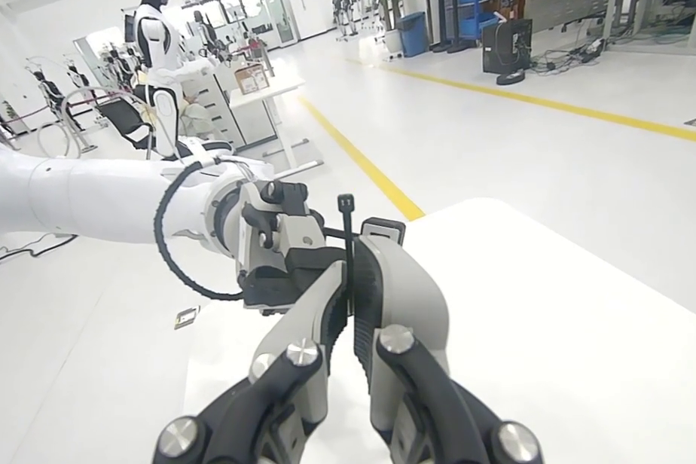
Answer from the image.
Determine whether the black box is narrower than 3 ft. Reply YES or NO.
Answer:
YES
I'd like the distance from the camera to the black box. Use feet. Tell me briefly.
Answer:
10.2 ft.
